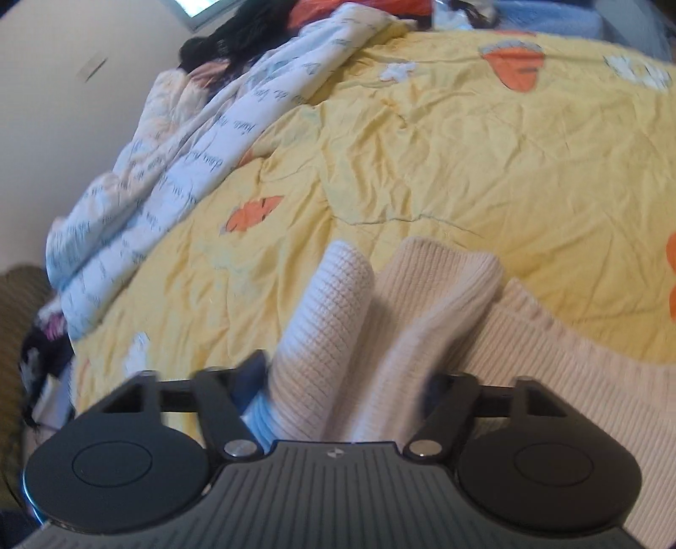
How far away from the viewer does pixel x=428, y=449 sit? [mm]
57
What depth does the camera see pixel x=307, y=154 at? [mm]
355
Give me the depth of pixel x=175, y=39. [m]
1.257
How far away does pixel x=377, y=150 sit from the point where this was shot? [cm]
28.7
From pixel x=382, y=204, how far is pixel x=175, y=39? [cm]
196.1
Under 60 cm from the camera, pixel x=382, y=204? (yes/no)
Yes.
